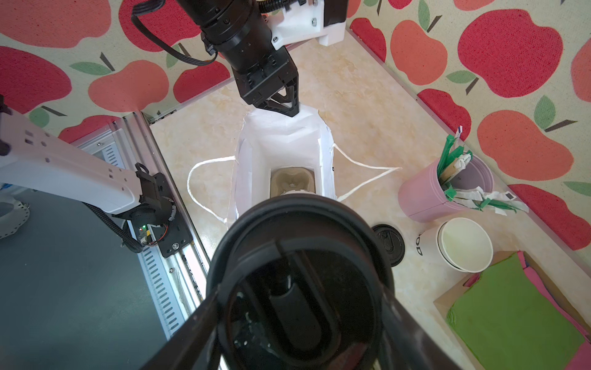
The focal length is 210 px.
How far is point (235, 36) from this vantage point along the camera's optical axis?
19.9cm

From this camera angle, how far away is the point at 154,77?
1.885ft

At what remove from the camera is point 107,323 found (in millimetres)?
442

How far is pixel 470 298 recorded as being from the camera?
0.403m

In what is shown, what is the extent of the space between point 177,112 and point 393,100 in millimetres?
650

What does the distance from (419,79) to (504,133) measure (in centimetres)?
25.2

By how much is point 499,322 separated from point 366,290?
0.537m

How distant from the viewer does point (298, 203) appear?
9.2 cm

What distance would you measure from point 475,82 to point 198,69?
75.3 cm

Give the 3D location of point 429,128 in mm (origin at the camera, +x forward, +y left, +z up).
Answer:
(593, -375, 126)

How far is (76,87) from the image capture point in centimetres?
49.1

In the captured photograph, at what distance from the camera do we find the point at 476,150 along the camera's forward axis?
1.924 ft

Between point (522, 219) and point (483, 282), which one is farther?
point (522, 219)

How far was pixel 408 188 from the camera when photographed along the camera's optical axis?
1.589 ft

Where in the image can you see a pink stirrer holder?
(444, 189)

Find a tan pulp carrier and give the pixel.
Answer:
[293, 182]

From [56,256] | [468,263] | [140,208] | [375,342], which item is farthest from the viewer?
[56,256]

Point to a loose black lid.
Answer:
(388,245)

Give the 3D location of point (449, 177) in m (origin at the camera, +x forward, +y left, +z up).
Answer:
(0.357, -0.260, -0.003)

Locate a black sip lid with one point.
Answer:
[297, 279]

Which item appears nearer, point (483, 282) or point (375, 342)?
point (375, 342)
